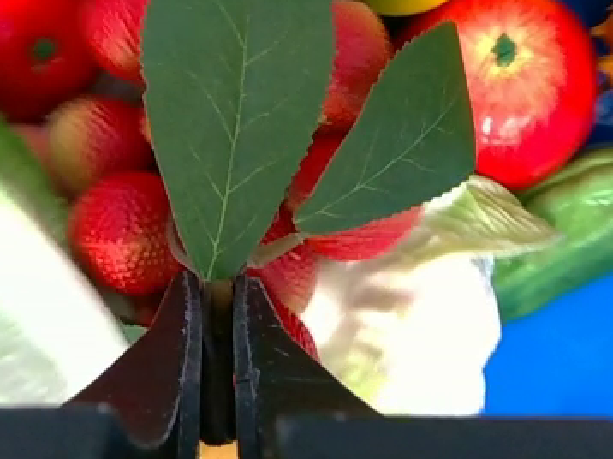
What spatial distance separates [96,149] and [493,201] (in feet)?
0.45

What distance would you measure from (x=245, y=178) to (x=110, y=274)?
75 millimetres

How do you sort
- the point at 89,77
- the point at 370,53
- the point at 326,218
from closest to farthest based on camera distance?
the point at 326,218, the point at 370,53, the point at 89,77

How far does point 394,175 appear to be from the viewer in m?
0.16

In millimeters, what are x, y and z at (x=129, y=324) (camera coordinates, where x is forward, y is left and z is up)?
(188, 51, -27)

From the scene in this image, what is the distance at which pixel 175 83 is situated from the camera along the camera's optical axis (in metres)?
0.12

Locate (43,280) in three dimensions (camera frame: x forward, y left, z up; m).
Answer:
(0.173, 0.070, -0.014)

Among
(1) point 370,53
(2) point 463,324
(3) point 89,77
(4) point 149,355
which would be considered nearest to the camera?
(4) point 149,355

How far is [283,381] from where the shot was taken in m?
0.09

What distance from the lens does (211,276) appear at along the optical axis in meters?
0.13

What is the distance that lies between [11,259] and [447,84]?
119 millimetres

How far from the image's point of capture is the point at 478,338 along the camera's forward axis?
218 millimetres

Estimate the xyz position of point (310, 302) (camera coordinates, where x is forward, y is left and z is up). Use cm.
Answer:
(22.3, -0.1, -2.4)

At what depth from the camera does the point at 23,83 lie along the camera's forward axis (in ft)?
0.74

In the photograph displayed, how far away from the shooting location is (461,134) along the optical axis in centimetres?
16.4

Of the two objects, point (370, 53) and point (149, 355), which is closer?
point (149, 355)

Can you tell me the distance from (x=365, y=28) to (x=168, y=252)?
0.283ft

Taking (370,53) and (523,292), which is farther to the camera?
(523,292)

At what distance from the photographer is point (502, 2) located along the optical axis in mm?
237

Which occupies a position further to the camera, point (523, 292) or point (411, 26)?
point (523, 292)

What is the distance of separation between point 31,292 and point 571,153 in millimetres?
192

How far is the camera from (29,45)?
0.727 feet

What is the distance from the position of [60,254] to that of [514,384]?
165mm
